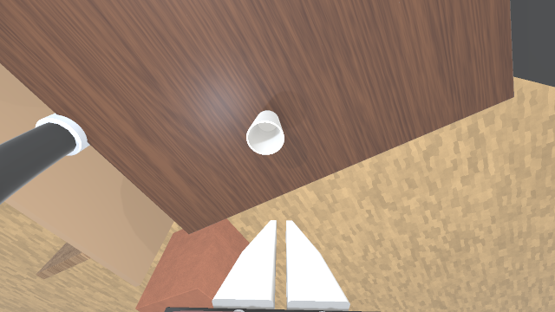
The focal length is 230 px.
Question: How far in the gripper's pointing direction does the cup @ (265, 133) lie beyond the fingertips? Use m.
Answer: Approx. 0.330 meters

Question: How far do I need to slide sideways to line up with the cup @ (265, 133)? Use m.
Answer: Left 0.034 meters

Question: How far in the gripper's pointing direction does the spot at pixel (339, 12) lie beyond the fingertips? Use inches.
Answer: Approx. 13.7 inches

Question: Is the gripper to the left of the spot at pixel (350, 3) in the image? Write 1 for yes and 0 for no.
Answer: 1

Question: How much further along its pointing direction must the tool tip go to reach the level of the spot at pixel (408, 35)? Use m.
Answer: Approx. 0.348 meters

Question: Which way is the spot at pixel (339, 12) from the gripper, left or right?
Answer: Right

